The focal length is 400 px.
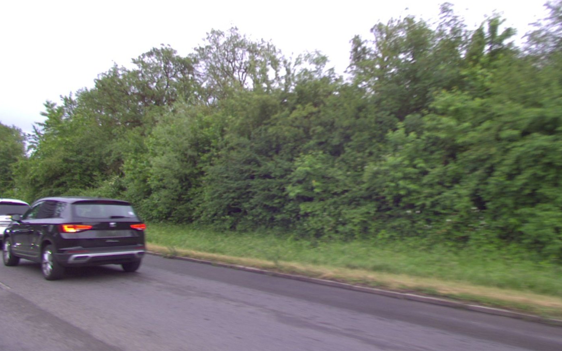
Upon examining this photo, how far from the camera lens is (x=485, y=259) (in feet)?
28.5

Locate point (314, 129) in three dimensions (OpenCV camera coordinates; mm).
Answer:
(1272, -1644, 15017)

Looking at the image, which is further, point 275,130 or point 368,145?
point 275,130

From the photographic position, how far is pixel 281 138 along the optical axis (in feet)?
45.5

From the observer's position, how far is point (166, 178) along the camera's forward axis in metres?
18.7

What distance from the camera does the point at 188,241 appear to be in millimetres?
13717

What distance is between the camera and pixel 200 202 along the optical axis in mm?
17208

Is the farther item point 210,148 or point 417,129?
point 210,148

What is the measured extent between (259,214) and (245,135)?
3.61 m

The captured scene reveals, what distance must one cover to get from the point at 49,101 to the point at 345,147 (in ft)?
79.7

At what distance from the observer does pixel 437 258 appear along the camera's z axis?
9246 mm

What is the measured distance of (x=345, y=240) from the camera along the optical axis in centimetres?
1180

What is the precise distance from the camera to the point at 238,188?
14.8 m

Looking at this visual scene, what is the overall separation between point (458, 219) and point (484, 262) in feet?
4.42

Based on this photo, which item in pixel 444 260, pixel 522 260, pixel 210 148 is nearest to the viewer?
pixel 522 260

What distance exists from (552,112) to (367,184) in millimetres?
5068

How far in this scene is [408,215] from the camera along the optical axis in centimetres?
1076

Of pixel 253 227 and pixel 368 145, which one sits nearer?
pixel 368 145

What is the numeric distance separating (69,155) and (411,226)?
23.9 m

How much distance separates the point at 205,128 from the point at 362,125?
31.7ft

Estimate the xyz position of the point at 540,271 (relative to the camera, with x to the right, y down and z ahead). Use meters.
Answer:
(5.27, 1.89, 7.83)

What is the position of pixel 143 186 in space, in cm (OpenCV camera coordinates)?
(-679, 55, 2019)

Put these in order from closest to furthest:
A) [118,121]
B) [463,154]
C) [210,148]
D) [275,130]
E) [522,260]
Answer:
[522,260] → [463,154] → [275,130] → [210,148] → [118,121]
